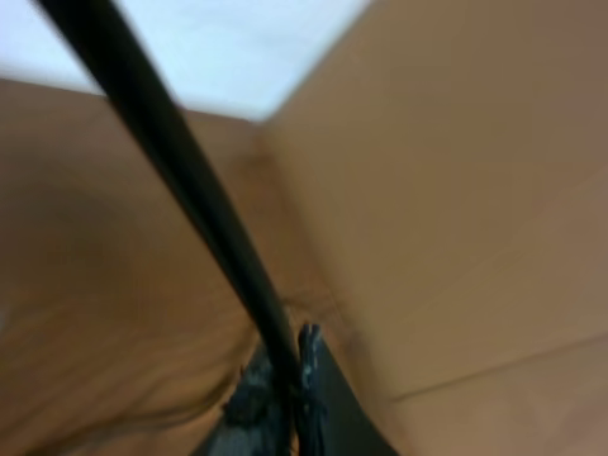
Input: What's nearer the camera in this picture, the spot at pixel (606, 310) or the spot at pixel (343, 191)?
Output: the spot at pixel (606, 310)
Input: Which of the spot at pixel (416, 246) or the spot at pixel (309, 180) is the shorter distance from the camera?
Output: the spot at pixel (416, 246)
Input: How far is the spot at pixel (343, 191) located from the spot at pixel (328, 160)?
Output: approximately 4.7cm
